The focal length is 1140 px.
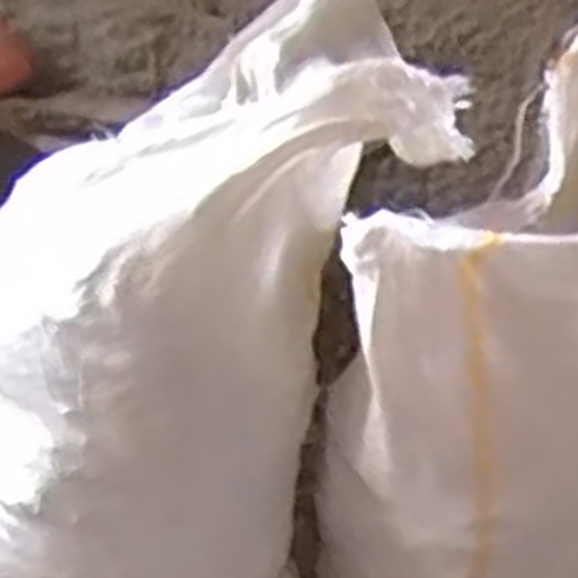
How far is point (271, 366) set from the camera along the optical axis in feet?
2.66

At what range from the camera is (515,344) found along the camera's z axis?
72.9 centimetres

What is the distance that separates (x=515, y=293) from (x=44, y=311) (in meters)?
0.32

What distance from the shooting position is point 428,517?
2.603 ft

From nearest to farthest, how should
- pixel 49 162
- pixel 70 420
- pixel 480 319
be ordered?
pixel 480 319, pixel 70 420, pixel 49 162

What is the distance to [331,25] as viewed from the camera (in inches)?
34.74

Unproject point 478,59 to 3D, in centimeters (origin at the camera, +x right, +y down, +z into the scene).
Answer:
(19.9, -24.1, 118.7)

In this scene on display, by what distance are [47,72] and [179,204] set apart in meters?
0.70

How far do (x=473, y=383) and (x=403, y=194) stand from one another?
0.59m

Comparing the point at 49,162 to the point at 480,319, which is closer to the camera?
the point at 480,319

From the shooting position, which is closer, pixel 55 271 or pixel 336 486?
pixel 55 271

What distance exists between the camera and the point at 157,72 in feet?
4.38

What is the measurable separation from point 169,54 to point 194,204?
2.102 ft

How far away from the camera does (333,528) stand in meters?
0.95

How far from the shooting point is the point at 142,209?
750 millimetres

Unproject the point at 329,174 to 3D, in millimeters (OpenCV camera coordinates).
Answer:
(28, -77, 766)

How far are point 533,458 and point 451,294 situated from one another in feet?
0.52

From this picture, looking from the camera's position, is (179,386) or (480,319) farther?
(179,386)

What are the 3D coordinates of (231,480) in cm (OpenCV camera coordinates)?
(-4.2, 13.8, 82.3)

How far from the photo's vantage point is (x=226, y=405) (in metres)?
0.80

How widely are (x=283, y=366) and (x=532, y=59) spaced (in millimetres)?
533

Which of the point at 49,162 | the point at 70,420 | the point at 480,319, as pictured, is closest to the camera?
the point at 480,319

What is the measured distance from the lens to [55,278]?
77.6cm
